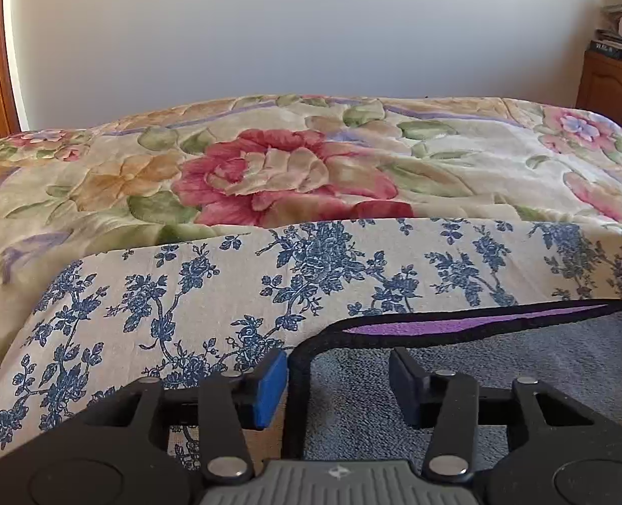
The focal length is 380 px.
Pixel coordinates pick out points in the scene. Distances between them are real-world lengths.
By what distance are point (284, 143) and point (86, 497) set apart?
51.3 centimetres

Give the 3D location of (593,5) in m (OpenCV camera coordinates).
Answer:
(1.241, -1.161, 1.044)

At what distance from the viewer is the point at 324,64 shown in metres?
1.30

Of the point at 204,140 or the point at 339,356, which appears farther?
the point at 204,140

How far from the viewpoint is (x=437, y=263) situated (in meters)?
0.27

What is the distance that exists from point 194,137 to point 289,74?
926 millimetres

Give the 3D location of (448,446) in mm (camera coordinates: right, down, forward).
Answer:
(27, 38, 63)

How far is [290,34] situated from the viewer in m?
1.23

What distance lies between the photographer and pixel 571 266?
266mm

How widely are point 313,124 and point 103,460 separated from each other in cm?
56.9

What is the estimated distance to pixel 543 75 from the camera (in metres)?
1.29

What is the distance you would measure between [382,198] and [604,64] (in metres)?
1.57

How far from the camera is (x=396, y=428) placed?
151mm

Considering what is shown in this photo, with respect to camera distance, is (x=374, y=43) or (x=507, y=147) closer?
(x=507, y=147)

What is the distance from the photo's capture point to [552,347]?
0.19 meters

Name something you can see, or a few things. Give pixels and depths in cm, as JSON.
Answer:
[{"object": "purple underside", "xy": [471, 322], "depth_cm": 21.5}]

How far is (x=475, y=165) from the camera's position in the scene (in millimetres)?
479

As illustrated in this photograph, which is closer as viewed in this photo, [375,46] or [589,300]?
[589,300]
